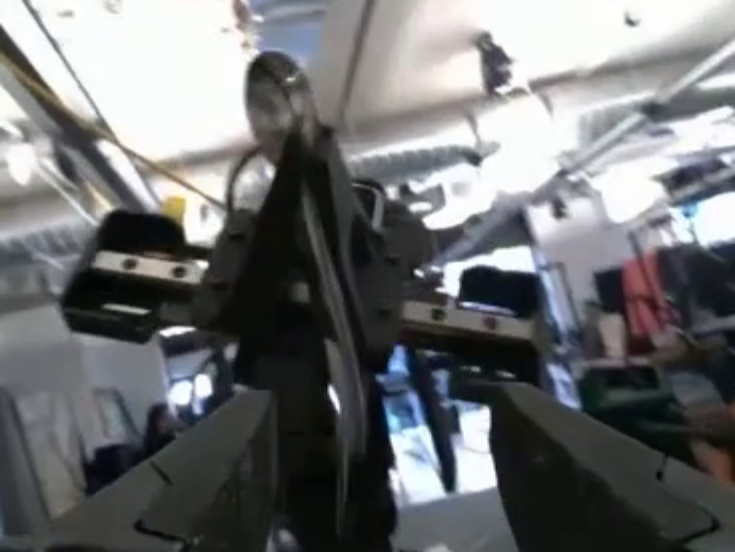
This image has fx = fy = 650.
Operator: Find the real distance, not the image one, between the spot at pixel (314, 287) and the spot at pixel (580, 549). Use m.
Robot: Roughly 0.166 m.
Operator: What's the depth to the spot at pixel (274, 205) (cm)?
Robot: Maybe 23.2 cm.
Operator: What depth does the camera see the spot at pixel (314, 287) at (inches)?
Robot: It's 9.3 in away.
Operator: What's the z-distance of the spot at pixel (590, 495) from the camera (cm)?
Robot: 7.7 cm from the camera.
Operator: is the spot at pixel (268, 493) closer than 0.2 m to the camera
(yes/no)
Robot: yes
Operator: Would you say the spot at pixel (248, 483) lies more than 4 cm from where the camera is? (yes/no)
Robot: yes
